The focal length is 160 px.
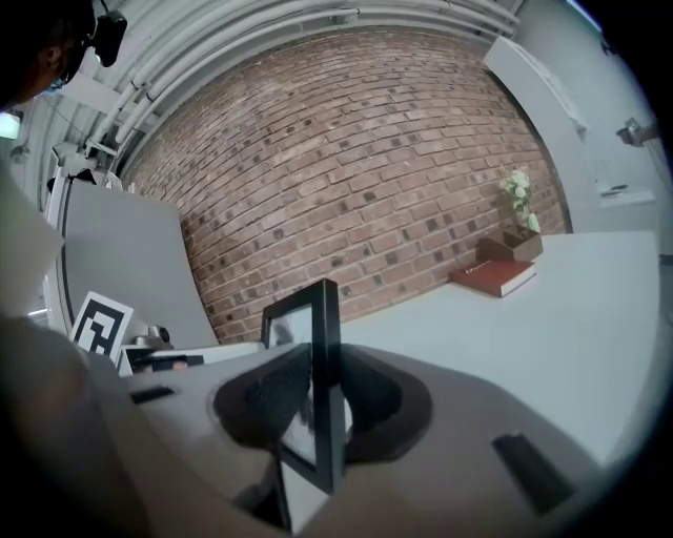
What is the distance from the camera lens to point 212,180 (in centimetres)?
57.1

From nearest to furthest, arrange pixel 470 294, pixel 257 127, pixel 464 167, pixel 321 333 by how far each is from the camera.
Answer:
pixel 321 333
pixel 470 294
pixel 464 167
pixel 257 127

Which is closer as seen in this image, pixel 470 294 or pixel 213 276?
pixel 470 294

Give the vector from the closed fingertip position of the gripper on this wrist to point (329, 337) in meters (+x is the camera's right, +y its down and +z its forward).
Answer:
(0.006, -0.004, 0.000)

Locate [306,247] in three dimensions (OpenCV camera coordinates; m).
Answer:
(-0.086, -0.077, 0.559)

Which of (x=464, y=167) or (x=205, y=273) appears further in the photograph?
(x=205, y=273)

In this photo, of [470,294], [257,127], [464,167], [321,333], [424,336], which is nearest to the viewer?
[321,333]

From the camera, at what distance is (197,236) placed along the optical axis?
60.3cm

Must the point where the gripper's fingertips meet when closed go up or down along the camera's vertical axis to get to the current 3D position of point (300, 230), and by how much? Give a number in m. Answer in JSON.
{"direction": "up", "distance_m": 0.190}

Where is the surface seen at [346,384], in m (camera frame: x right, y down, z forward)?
(0.011, 0.078, 0.094)

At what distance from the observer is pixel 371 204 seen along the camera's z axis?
1.720 ft

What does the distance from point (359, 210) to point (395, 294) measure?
32.5cm

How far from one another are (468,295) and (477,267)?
141 millimetres

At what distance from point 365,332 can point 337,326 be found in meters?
0.38

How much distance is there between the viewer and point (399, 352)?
301 mm

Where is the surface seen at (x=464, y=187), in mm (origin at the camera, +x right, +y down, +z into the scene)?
(525, -320, 474)

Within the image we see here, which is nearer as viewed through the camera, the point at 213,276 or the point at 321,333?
the point at 321,333

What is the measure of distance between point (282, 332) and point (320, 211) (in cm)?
48.1

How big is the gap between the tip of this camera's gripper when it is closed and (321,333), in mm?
7

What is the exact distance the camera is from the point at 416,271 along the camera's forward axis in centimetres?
52.6

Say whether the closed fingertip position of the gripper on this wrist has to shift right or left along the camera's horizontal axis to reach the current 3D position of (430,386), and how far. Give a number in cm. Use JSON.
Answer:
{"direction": "right", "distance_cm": 4.7}

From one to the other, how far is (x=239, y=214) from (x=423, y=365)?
2.322 ft

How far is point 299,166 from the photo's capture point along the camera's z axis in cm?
53.2

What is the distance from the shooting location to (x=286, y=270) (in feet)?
1.88

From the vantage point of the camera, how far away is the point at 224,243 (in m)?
0.59

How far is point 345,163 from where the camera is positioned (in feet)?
1.69

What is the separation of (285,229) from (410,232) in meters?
0.45
